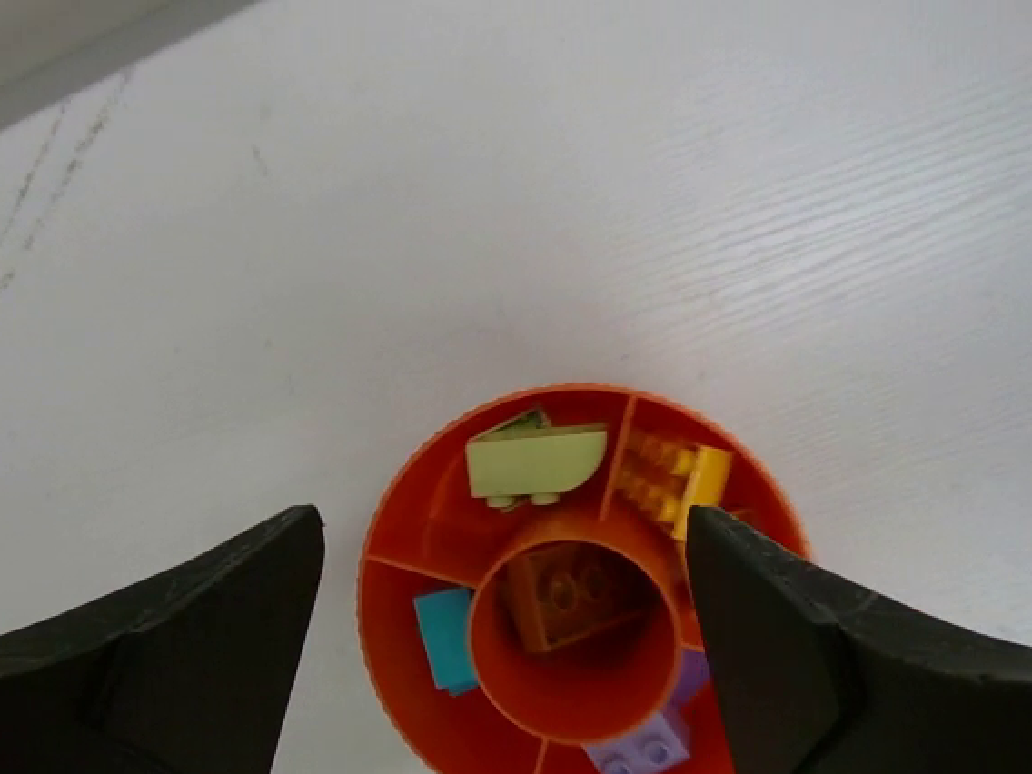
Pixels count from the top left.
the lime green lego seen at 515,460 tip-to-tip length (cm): 4.5
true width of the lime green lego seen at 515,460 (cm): 2.6
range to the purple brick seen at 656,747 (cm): 24.4
